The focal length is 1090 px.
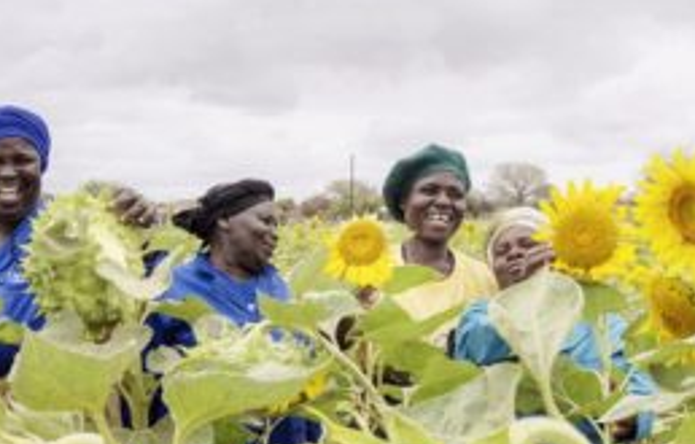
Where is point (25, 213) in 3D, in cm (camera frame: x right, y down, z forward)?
(-103, -3, 344)

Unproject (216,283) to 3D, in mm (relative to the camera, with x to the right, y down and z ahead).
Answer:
(-383, 182, 3165)

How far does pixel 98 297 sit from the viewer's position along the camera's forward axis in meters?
1.35

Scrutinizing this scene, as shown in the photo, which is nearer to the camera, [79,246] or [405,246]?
[79,246]

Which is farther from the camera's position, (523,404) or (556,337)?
(523,404)

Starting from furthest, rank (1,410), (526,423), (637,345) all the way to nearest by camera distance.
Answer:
(637,345) → (1,410) → (526,423)

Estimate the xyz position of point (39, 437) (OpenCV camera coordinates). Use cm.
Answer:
(-22, 16, 78)

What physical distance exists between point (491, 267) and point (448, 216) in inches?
24.2

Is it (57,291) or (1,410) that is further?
(57,291)

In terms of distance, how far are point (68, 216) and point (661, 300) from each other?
0.83 meters

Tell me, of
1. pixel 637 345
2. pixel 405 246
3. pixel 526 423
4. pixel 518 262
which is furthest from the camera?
pixel 405 246

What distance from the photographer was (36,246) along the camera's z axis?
1.40 metres

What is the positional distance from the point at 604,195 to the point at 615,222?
0.41ft

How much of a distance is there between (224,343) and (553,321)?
404mm

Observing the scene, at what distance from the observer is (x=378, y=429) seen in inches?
61.1

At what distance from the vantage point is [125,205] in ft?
7.87

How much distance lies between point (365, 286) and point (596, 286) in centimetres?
237

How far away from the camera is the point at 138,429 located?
140 centimetres

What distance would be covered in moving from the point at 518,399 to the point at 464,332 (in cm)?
110

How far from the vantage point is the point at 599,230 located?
69.2 inches

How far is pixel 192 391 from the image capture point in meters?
0.80

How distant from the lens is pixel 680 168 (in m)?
1.69

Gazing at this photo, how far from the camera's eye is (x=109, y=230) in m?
1.48
